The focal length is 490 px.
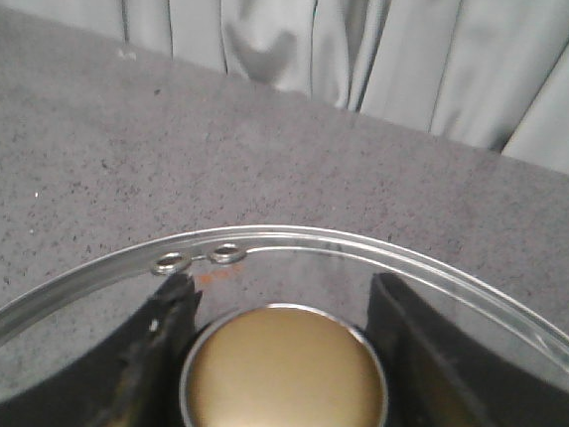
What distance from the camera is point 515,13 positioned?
45.2 centimetres

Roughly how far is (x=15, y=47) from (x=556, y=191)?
1.941 ft

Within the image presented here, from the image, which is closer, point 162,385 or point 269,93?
point 162,385

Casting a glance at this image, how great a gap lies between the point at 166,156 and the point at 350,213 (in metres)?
0.168

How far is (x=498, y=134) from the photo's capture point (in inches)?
20.47

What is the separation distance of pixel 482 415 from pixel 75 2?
657 millimetres

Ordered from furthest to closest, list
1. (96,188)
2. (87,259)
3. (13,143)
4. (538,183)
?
(538,183), (13,143), (96,188), (87,259)

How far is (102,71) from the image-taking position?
53.0 cm

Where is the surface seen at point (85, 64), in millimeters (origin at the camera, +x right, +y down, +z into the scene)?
(-219, -165, 536)

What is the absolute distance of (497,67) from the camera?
483 millimetres

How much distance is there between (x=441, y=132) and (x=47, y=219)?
404 millimetres

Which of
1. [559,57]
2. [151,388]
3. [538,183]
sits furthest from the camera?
[538,183]

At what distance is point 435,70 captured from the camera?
0.502 m

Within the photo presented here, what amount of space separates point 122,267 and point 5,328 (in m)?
0.052

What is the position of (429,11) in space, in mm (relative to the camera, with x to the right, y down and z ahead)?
(138, -192, 462)

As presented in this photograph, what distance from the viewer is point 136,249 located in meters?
0.228

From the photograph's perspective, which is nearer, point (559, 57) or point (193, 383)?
point (193, 383)

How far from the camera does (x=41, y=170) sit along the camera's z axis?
1.270 ft

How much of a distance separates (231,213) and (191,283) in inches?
10.76

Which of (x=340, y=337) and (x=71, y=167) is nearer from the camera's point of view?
(x=340, y=337)

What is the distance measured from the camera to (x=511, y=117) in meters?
0.505

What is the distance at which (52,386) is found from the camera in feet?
0.213

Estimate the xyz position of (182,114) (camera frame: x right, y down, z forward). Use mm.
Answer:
(-103, -99, 487)
